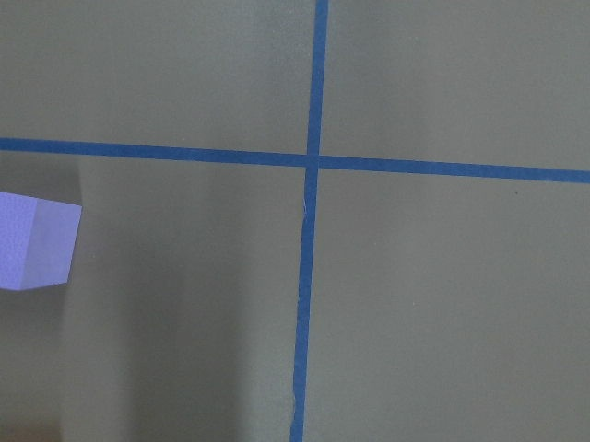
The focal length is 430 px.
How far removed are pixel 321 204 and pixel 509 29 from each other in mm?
209

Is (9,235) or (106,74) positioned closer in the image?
(9,235)

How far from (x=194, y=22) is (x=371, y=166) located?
182mm

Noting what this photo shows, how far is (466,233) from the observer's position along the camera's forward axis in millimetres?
339

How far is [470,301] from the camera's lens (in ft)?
1.11

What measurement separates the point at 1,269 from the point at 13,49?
0.18 meters

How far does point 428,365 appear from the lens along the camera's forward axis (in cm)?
33.6

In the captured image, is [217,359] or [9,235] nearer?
[9,235]

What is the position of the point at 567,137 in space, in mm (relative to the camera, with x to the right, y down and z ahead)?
(220, -66, 342)

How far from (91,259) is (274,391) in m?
0.18

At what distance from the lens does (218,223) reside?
13.20 inches

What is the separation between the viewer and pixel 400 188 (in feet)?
1.11

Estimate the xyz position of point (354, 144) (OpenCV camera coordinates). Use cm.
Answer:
(4.7, -6.0, 33.9)

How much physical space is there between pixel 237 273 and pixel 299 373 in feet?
0.30

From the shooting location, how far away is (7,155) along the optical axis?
33.3 centimetres

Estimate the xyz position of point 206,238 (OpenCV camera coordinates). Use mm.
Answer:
(-69, 15, 335)

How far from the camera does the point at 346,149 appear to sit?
33.9 centimetres

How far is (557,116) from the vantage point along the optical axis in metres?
0.34

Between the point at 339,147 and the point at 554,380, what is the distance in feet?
0.83

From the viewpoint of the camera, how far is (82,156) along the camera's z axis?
334mm

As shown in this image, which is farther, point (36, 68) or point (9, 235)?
point (36, 68)
